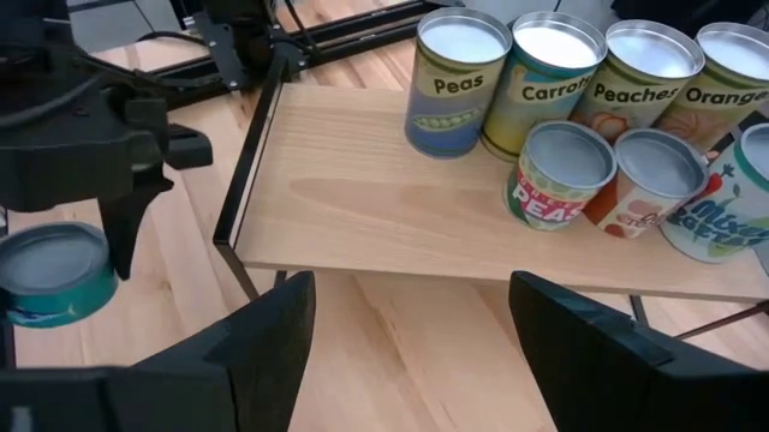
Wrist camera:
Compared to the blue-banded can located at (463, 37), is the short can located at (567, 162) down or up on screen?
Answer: down
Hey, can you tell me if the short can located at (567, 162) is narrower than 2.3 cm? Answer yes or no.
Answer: no
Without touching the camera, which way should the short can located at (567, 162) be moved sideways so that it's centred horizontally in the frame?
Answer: left
